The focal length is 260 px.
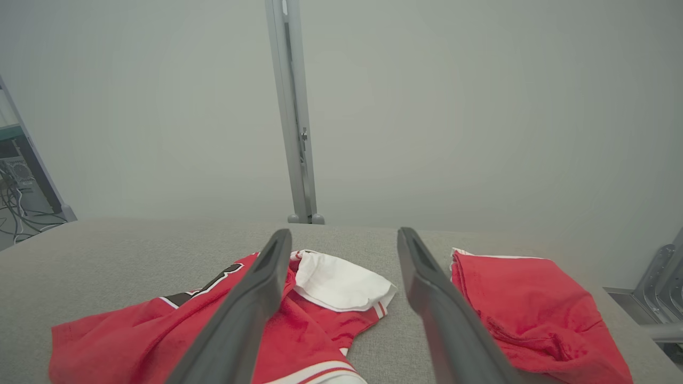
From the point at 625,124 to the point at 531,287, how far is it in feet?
1.916

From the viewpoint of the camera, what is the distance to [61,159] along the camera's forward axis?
902 millimetres

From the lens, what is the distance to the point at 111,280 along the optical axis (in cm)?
36.4

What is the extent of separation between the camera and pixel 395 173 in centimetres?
71.1

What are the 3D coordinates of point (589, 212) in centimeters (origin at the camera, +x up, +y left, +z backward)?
(0.2, -63.7, -65.3)

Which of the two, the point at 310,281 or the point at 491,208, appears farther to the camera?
the point at 491,208

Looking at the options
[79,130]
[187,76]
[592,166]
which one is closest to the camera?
[592,166]

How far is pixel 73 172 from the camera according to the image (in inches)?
36.15

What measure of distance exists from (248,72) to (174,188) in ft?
1.518

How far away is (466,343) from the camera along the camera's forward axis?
0.199ft

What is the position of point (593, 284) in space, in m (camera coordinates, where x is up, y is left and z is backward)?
(-0.099, -0.354, -0.356)

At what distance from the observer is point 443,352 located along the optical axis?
6.4 cm

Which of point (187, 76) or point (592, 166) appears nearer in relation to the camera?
point (592, 166)

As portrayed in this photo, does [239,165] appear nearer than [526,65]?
No

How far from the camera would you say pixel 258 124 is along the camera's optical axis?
2.336 feet

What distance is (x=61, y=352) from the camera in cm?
25.0

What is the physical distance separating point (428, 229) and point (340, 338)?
56.8 centimetres

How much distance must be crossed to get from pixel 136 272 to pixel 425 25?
2.299 feet

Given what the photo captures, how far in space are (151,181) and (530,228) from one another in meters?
1.159

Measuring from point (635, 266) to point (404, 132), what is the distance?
745 mm

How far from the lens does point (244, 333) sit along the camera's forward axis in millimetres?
64

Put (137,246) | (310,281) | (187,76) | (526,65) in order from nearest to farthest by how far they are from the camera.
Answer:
(310,281) < (137,246) < (526,65) < (187,76)

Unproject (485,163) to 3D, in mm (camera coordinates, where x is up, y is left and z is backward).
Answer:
(125, -362, -654)
